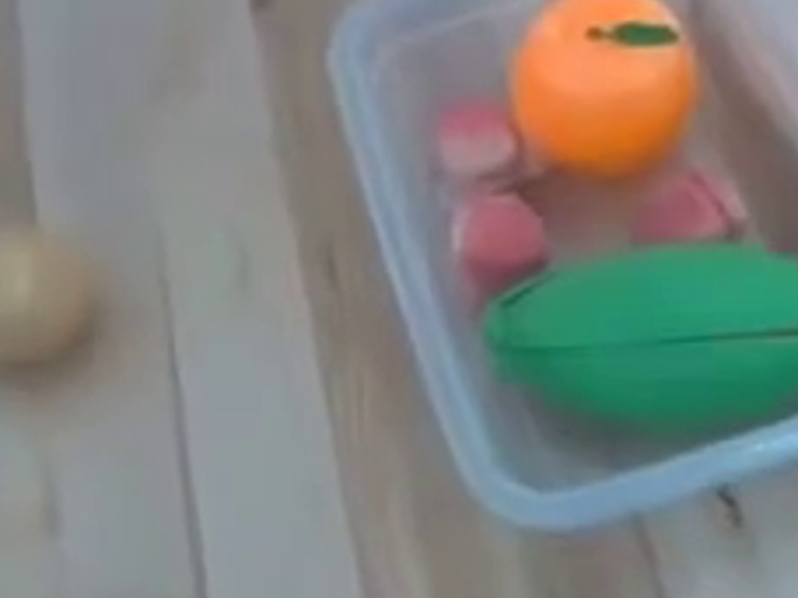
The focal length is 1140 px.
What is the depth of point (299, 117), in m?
0.38
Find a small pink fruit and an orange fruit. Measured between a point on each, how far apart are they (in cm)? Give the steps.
Small pink fruit: at (495, 225), depth ≈ 32.3 cm
Orange fruit: at (607, 57), depth ≈ 30.8 cm
Offset across the image ≈ 5.2 cm
Depth offset = 32.3 − 30.8 = 1.5 cm
Total distance = √(offset across the image² + depth offset²) = √(5.2² + 1.5²) = 5.4 cm
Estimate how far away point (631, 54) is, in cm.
30.7
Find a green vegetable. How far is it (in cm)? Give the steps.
Position in the image: (666, 337)
Edge pixels: (654, 246), (671, 430)
Size in the image = √((671 − 654)² + (430 − 246)²) = 185 px
Real size ≈ 4.7 cm
Depth = focal length × real size / size in the image = 1140 × 4.7 / 185 = 29.0 cm
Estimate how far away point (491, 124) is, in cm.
33.8
